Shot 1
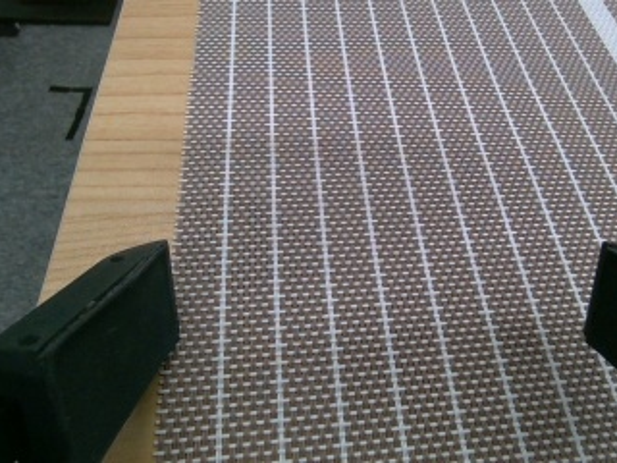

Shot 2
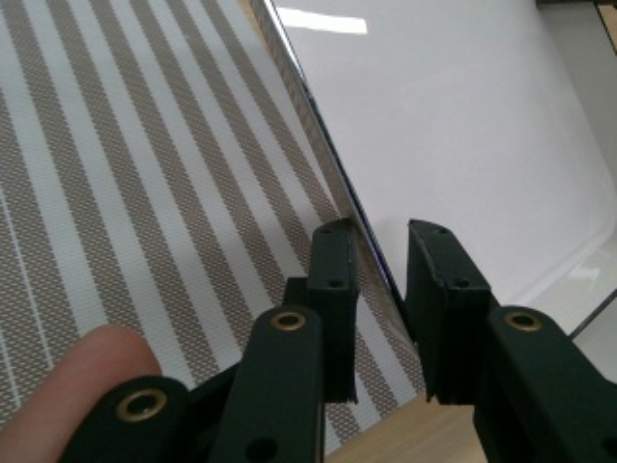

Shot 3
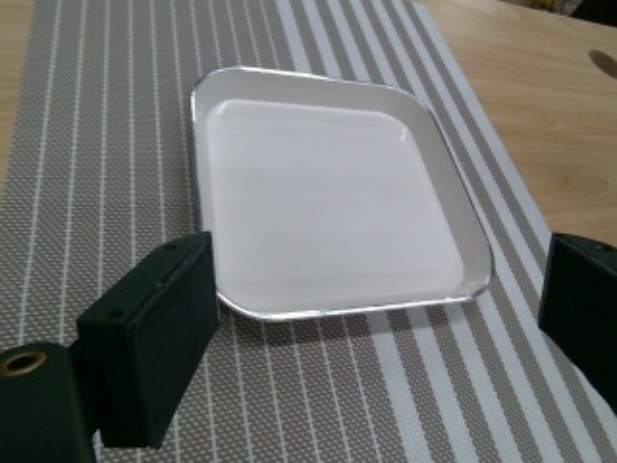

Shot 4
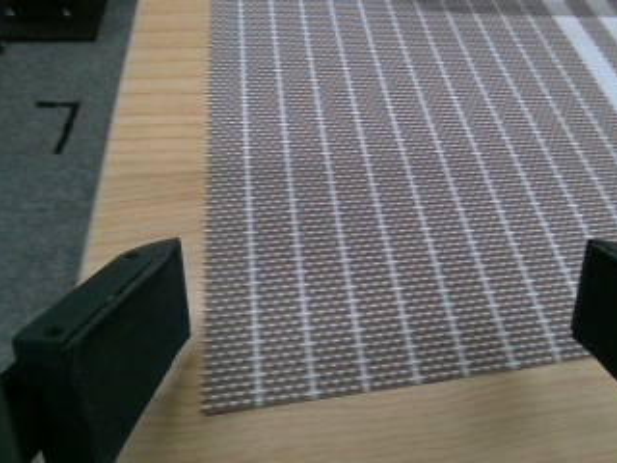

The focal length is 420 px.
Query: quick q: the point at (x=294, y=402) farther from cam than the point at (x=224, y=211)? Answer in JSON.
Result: {"value": false}
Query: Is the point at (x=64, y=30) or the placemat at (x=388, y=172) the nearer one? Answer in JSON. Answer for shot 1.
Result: {"value": "placemat at (x=388, y=172)"}
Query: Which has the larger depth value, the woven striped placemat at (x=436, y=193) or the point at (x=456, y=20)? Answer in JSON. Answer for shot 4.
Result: {"value": "point at (x=456, y=20)"}
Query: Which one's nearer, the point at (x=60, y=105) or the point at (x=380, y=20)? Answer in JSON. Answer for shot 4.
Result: {"value": "point at (x=380, y=20)"}
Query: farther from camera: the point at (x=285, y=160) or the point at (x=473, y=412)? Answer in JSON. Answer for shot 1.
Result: {"value": "point at (x=285, y=160)"}
